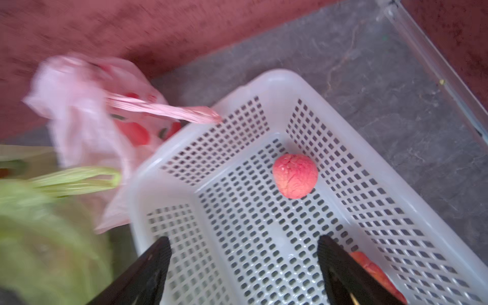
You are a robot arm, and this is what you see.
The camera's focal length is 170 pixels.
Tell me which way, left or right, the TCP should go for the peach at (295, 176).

right

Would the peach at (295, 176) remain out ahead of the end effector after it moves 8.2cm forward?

yes

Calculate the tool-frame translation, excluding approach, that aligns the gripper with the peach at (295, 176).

right: 6.8cm, then down: 3.9cm

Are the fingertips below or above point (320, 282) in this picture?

above

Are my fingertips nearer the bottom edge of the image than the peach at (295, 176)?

yes

